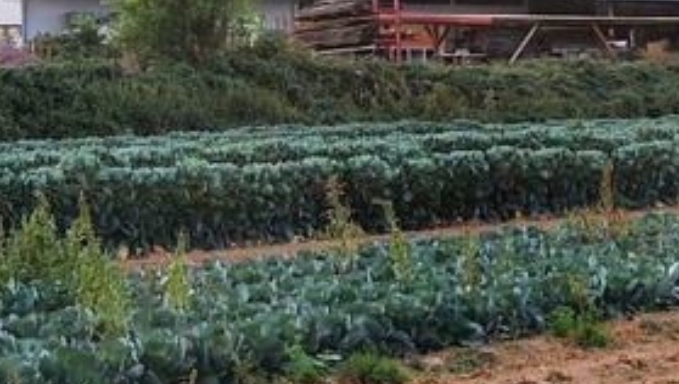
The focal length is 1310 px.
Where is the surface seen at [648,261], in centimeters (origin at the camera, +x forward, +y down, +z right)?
(1077, 54, 245)

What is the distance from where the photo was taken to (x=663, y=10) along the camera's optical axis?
4387 cm

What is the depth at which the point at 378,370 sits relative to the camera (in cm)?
782

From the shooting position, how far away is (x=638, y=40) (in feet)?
134

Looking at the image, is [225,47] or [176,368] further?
[225,47]

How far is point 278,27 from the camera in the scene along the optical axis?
3931cm

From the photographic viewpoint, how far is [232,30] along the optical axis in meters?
29.8

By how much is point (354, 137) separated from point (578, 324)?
1119 centimetres

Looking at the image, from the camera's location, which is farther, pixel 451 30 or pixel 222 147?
pixel 451 30

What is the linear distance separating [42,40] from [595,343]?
80.5 feet

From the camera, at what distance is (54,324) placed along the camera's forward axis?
784 cm

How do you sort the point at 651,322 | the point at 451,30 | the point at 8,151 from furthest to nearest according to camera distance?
the point at 451,30 > the point at 8,151 > the point at 651,322

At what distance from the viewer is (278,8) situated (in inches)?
1560

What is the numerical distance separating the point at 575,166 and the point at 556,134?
6.67 ft

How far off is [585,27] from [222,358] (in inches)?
1327

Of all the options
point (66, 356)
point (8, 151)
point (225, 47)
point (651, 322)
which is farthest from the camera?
point (225, 47)

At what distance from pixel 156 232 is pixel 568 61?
20.7 m

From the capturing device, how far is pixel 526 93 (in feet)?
99.4

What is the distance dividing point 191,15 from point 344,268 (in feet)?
61.1

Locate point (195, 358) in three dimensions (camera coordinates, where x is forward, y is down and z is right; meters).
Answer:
(7.50, 0.95, -0.82)

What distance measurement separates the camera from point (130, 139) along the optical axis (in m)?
19.7

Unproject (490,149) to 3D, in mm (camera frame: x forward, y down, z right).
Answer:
(16579, -539, 1870)

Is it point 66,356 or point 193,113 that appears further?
point 193,113
